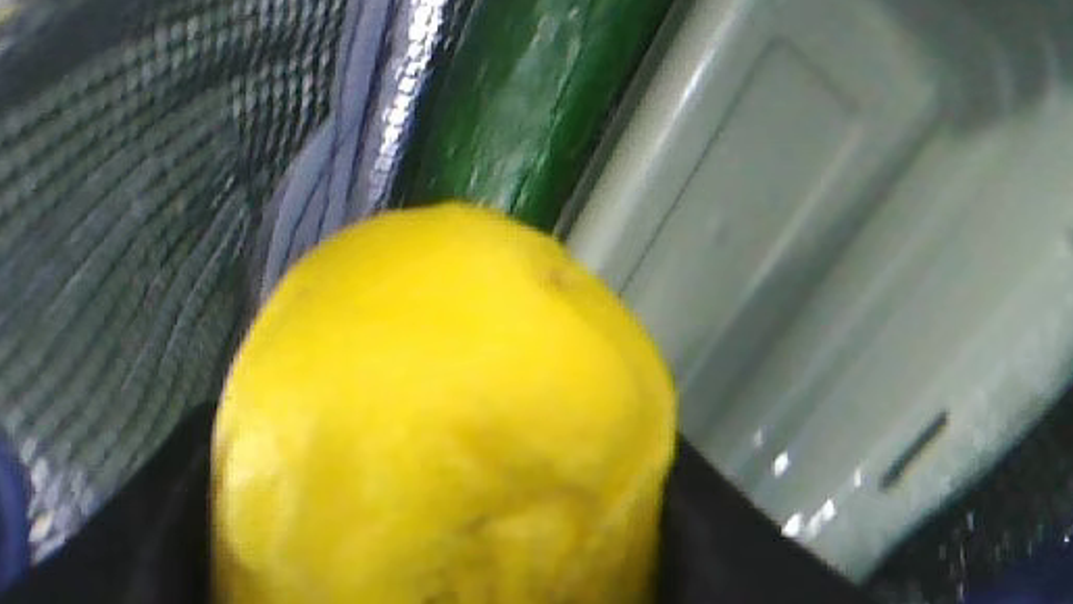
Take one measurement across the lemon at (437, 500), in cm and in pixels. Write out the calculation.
Actual span ≈ 4.0 cm
Opposite edges: (214, 493), (659, 507)
Span in the image = √((659 - 214)² + (507 - 493)²) = 445 px
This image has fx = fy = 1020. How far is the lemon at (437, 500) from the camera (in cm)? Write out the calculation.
Distance = focal length × actual span / span in the image = 1020 × 4.0 / 445 = 9.2 cm
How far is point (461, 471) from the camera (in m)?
0.084
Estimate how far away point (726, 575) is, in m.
0.081
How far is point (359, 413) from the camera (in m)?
0.086
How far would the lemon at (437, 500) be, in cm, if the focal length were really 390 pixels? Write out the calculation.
Distance = focal length × actual span / span in the image = 390 × 4.0 / 445 = 3.5 cm
